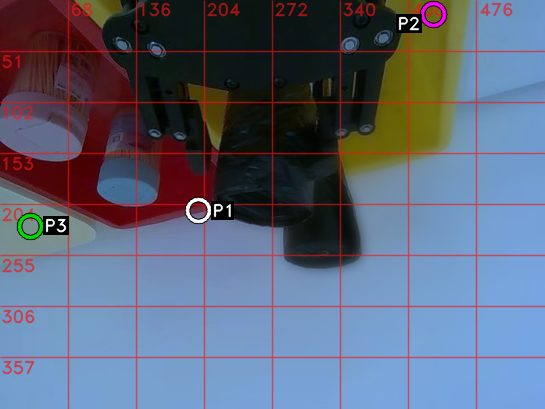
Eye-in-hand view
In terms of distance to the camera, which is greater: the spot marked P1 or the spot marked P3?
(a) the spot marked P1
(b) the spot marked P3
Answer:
b
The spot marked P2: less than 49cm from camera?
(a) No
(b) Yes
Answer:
b
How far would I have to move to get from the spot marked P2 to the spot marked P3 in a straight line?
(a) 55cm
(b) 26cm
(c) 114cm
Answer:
a
